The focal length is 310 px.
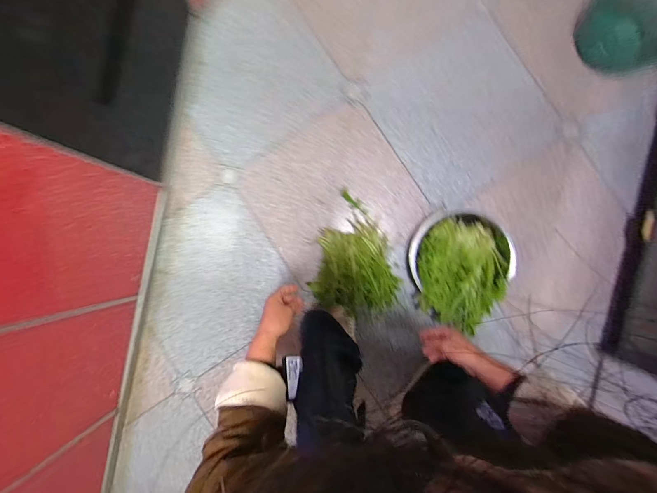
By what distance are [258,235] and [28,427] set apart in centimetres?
80.8

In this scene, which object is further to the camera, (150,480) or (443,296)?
(150,480)

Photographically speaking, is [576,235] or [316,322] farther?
[576,235]

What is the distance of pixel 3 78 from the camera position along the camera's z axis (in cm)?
59.2

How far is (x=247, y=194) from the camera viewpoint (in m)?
1.146

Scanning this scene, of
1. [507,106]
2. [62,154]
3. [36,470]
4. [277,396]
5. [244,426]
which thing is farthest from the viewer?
[507,106]

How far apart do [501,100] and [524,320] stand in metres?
0.780

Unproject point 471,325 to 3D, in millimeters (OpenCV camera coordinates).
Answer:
(458, 253, 1002)

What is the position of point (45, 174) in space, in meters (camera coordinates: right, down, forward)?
(-0.603, -0.152, 0.665)

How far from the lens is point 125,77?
3.861 feet

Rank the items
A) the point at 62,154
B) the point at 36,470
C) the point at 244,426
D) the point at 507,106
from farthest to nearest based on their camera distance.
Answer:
the point at 507,106, the point at 36,470, the point at 62,154, the point at 244,426

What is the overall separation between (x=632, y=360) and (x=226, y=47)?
1735 millimetres

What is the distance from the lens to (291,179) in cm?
115.4

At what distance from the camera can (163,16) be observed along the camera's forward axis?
44.51 inches

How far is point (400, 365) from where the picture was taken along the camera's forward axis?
113.0cm

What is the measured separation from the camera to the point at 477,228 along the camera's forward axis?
105.9 cm

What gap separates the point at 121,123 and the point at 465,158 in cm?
131.8

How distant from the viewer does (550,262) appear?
1.143 m

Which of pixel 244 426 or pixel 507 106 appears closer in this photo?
pixel 244 426

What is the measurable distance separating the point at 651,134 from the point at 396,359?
1275mm

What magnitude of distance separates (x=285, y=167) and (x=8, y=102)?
0.718m

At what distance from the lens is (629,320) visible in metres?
0.997

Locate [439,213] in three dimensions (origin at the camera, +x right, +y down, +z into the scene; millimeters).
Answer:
(397, -119, 1117)
